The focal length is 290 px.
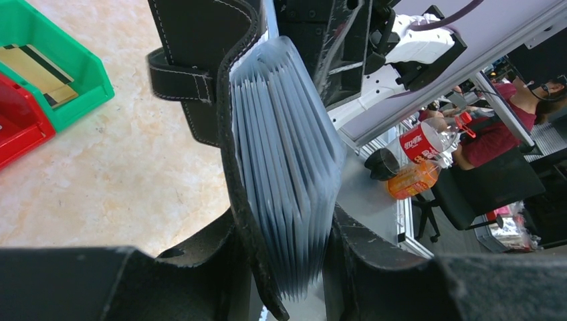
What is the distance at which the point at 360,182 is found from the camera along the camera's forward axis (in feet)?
2.997

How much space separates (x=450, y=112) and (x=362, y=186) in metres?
0.341

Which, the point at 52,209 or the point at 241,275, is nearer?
the point at 241,275

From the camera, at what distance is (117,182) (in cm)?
46.8

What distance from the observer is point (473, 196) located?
2517 millimetres

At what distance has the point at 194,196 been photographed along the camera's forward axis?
0.542 metres

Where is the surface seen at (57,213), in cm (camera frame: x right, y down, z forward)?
(-32.3, 7.4, 39.8)

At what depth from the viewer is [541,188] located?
227.8 centimetres

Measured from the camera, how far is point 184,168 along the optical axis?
55.6 centimetres

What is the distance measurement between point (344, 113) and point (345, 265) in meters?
0.532

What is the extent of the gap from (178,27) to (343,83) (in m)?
0.126

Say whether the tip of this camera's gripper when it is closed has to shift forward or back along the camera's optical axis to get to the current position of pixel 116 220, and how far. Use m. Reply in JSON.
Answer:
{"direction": "forward", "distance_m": 0.292}

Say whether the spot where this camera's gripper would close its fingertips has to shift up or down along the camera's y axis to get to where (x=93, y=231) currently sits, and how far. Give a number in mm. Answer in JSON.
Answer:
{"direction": "down", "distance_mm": 84}

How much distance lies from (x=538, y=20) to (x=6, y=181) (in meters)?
1.053

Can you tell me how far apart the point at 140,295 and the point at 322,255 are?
0.213ft

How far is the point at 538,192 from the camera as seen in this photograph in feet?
7.498

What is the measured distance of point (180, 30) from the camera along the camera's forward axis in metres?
0.126

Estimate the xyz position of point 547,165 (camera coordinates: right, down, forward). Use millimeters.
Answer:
(3632, 70, 3990)

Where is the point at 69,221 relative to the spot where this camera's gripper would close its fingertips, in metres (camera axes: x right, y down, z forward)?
(-0.309, 0.067, 0.253)

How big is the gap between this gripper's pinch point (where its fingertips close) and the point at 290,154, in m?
0.072

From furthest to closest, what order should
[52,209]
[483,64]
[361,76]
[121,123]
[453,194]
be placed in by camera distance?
[453,194] → [483,64] → [121,123] → [52,209] → [361,76]

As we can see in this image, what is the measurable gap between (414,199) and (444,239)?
595mm

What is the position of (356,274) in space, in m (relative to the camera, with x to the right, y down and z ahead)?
(0.016, 0.026, 0.066)

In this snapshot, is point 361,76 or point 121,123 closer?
point 361,76

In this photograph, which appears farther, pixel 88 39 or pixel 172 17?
pixel 88 39

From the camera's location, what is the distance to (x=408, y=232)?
3.076 ft

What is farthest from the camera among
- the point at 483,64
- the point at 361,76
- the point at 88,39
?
the point at 483,64
